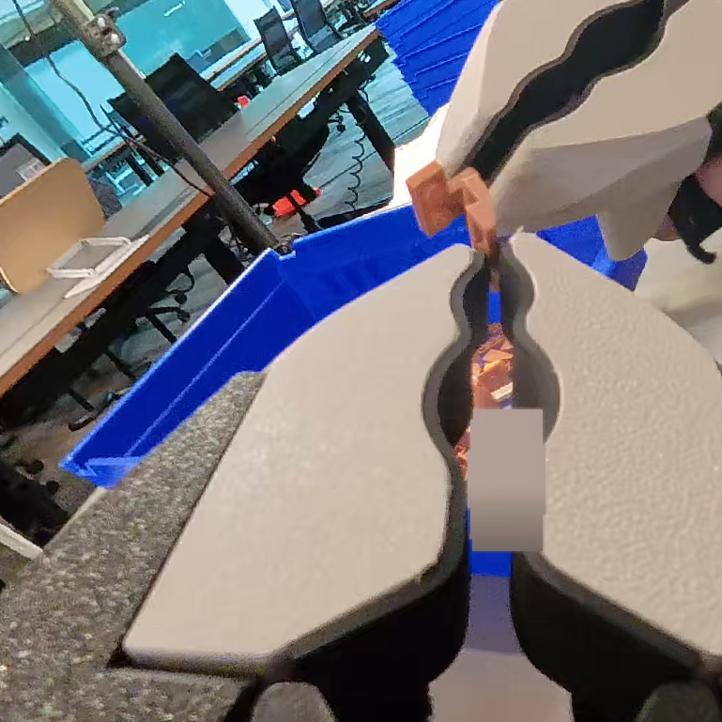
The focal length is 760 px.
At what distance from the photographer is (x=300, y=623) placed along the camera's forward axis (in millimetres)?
70

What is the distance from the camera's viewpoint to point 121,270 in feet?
6.561

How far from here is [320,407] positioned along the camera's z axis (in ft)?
0.302

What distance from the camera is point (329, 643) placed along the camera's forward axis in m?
0.068

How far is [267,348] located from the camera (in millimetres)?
584

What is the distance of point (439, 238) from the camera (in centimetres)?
49.0
